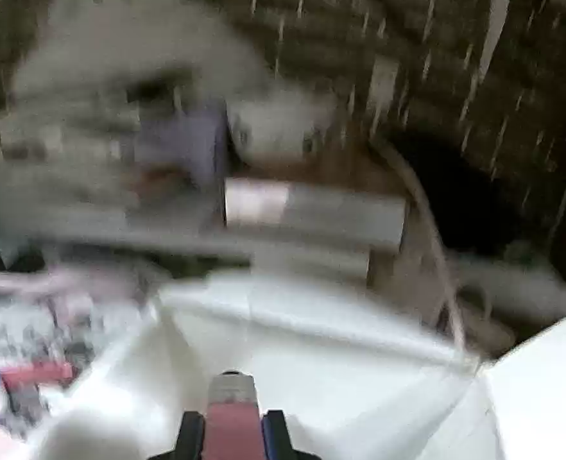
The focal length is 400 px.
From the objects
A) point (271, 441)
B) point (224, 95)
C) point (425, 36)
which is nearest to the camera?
point (271, 441)

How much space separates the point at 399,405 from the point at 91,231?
1.061ft

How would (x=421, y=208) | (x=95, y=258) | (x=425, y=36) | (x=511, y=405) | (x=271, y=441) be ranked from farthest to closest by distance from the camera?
(x=425, y=36) → (x=95, y=258) → (x=421, y=208) → (x=511, y=405) → (x=271, y=441)

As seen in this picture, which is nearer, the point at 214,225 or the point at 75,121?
the point at 214,225

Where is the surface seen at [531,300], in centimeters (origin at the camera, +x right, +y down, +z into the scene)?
(25.3, 5.5, 33.8)

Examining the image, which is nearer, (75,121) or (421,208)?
(421,208)

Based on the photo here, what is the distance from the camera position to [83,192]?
37.9cm

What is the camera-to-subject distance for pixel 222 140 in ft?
1.284

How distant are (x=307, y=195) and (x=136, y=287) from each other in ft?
0.627

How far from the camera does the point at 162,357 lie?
0.169 m

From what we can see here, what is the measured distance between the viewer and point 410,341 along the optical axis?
0.511 ft

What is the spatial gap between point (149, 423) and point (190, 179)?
306 mm

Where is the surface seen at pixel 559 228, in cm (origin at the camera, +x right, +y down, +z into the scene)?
(47.8, -3.3, 55.9)

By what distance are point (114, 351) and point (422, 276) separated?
0.837ft

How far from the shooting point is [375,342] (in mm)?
156

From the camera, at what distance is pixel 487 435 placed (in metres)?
0.123

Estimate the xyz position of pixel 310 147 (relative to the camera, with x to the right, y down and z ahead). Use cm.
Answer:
(2.7, -7.8, 36.5)

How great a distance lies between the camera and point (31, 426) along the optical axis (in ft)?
0.728

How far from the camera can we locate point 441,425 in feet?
0.525

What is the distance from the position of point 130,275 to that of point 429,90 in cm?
52.1

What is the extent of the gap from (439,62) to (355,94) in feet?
0.500

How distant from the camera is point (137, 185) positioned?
1.252 feet

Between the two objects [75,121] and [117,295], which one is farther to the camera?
[75,121]
